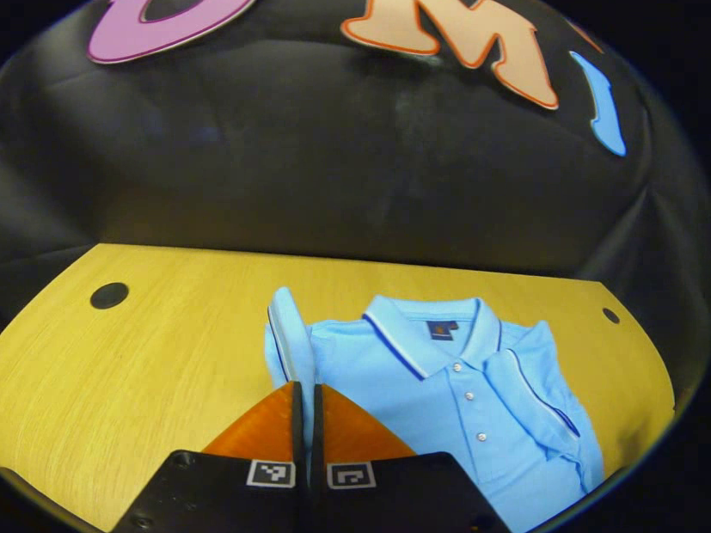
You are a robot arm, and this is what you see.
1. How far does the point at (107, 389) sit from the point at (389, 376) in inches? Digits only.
9.3
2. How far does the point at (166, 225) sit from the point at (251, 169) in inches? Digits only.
5.6
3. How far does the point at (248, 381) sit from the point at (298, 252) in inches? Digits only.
8.0
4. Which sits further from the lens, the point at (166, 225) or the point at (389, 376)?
point at (166, 225)
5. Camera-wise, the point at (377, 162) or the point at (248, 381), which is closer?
point at (248, 381)
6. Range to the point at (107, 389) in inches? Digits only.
5.1
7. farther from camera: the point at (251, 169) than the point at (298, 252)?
No
